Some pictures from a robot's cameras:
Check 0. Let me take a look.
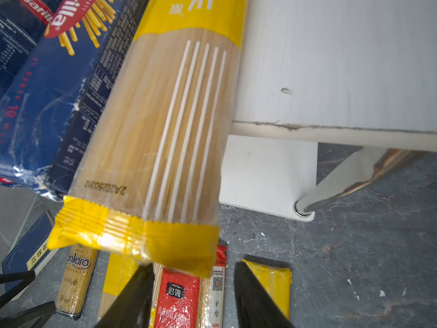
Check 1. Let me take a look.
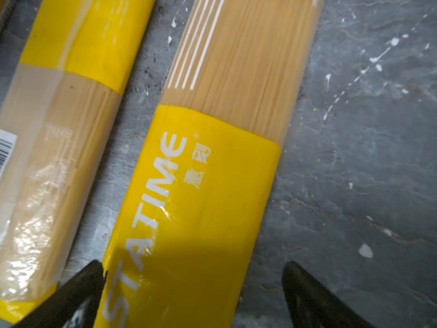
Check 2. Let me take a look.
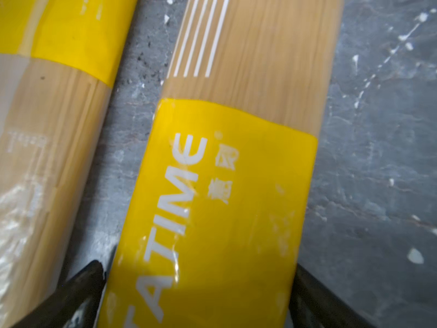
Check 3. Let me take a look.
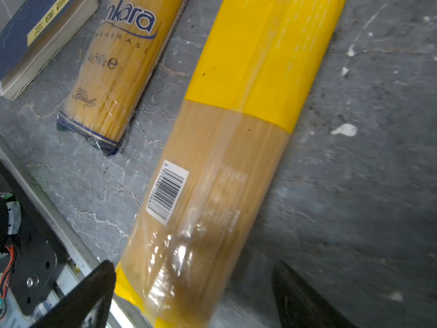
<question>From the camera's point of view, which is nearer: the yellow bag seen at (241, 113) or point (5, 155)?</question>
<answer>the yellow bag seen at (241, 113)</answer>
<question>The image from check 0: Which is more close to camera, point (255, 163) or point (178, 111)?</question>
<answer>point (178, 111)</answer>
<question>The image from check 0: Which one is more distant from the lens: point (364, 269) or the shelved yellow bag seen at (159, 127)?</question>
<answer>point (364, 269)</answer>
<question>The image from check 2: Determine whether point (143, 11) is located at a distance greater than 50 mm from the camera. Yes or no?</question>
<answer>yes</answer>
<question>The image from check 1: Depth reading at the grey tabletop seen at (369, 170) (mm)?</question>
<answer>130 mm</answer>
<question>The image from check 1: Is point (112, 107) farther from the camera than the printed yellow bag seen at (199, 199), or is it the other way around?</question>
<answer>point (112, 107)</answer>
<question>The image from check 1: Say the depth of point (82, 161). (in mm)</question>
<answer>106 mm</answer>
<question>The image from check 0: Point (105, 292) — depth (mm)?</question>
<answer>395 mm</answer>
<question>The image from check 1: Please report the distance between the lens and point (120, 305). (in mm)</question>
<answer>87 mm</answer>
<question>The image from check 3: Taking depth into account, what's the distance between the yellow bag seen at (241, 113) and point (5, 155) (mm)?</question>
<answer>328 mm</answer>
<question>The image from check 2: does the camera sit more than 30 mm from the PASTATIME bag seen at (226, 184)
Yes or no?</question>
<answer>yes</answer>
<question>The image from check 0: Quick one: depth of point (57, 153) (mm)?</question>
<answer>91 mm</answer>
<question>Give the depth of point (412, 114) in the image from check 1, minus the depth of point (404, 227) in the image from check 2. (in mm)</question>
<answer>23 mm</answer>
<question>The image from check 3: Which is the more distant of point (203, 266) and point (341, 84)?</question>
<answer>point (341, 84)</answer>
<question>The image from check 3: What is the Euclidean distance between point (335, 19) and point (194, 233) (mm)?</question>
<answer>154 mm</answer>
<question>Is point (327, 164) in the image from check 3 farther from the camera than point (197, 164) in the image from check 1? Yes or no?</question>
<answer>yes</answer>
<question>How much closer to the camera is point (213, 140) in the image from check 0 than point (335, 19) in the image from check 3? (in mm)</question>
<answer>34 mm</answer>
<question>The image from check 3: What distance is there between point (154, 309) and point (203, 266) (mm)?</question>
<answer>41 mm</answer>
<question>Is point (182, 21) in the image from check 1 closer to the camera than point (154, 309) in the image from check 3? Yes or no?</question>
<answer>no</answer>
